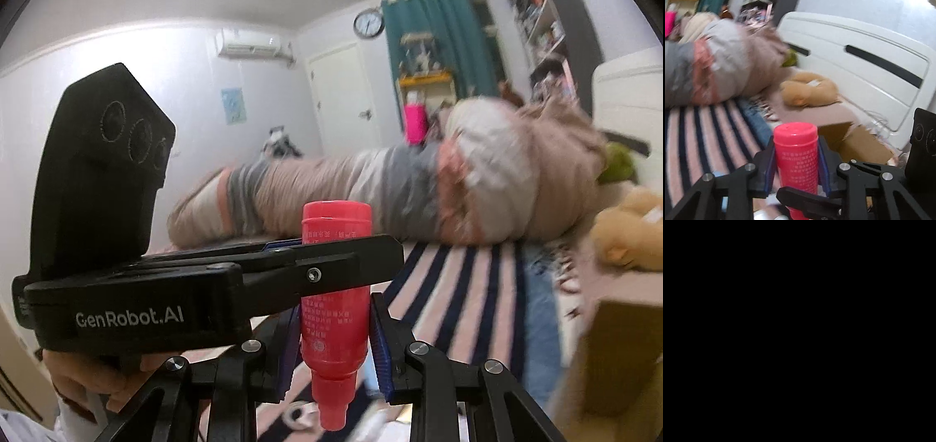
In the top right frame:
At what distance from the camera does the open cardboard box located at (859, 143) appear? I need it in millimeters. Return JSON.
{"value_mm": 391}
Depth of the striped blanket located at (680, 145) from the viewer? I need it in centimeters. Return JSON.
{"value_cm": 31.7}
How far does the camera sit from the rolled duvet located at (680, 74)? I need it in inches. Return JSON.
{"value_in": 14.9}
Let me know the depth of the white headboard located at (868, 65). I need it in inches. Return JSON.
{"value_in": 29.0}
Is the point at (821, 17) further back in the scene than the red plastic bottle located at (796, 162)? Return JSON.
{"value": true}
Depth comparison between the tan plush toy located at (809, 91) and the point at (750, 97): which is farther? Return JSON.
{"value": "point at (750, 97)"}
